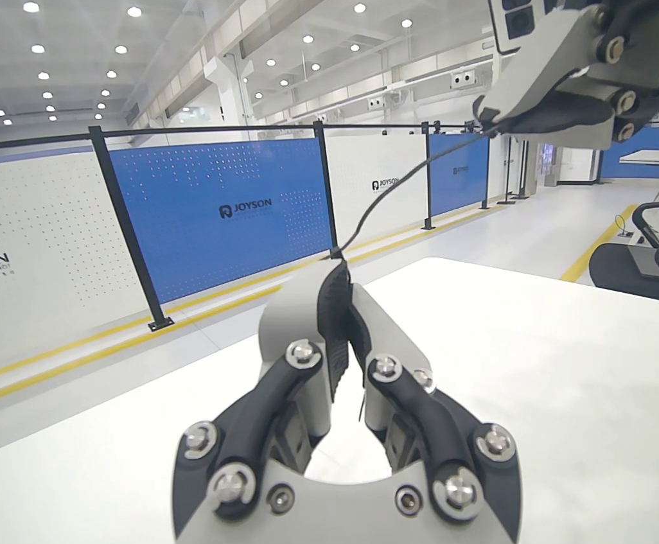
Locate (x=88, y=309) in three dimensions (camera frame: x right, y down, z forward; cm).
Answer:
(-138.3, 21.3, 175.2)

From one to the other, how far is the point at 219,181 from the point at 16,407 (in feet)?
5.296

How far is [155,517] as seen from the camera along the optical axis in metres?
0.250

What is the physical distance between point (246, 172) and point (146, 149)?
0.599 m

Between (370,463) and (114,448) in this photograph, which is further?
(114,448)

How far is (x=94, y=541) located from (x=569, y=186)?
5256 mm

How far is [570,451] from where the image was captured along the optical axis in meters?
0.245

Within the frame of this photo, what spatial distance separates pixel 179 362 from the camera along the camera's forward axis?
1.561 metres

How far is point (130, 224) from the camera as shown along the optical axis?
176.5cm

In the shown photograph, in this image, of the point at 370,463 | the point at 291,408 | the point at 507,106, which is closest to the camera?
the point at 291,408

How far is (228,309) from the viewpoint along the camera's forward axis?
2107 millimetres

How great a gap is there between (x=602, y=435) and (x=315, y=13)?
6.115 meters

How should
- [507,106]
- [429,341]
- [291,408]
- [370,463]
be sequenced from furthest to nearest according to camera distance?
1. [429,341]
2. [370,463]
3. [507,106]
4. [291,408]

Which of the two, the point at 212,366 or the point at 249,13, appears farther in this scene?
the point at 249,13

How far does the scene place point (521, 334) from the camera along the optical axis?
41.9 centimetres

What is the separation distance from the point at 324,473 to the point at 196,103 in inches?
273.78

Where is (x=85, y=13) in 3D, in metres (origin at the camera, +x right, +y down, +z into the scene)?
(-3.023, -3.188, 3.668)

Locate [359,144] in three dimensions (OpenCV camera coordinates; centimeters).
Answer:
(25.6, -109.2, 264.7)

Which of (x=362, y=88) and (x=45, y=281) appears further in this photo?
(x=362, y=88)

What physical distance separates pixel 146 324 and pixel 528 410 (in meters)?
2.183

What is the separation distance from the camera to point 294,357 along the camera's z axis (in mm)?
87

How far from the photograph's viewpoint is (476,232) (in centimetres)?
294.5

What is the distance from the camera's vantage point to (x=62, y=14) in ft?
11.675
